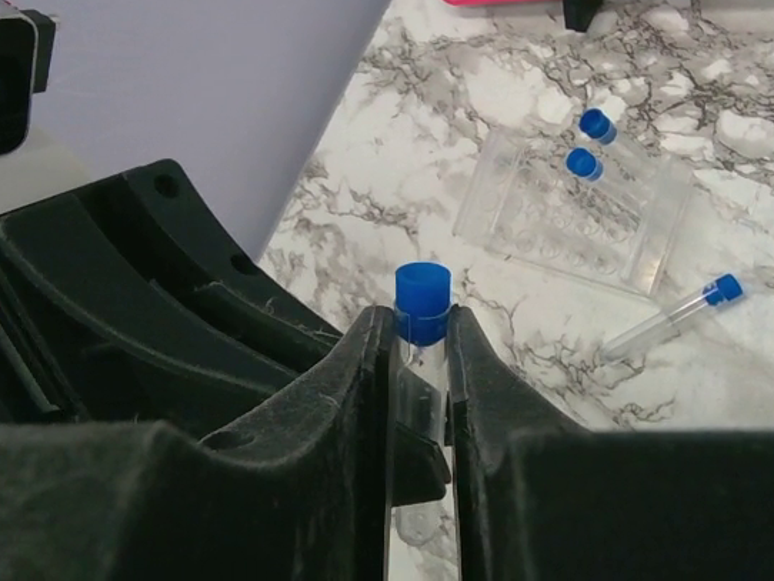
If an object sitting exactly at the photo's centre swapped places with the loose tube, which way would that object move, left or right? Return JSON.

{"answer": "right"}

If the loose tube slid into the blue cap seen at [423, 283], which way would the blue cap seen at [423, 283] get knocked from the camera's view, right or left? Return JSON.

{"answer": "left"}

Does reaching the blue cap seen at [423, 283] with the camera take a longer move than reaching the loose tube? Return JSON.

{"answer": "no"}

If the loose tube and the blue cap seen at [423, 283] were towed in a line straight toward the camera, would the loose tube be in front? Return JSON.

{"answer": "no"}

